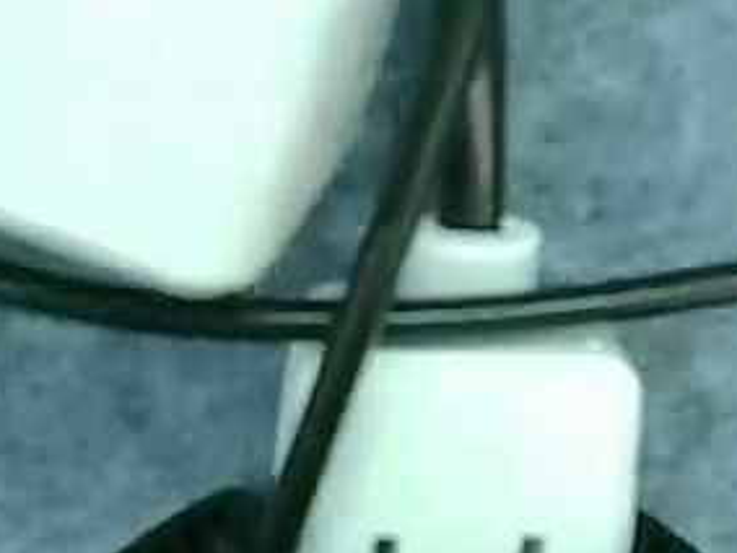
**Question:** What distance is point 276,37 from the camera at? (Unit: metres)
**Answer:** Roughly 0.070 metres.

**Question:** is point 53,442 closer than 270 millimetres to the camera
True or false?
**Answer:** True.

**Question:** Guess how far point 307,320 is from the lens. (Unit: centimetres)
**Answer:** Roughly 10.0 centimetres.

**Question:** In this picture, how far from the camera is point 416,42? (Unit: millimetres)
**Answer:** Roughly 104 millimetres.

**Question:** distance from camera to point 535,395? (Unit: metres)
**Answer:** Roughly 0.096 metres.

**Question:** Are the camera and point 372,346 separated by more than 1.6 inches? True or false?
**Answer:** True.

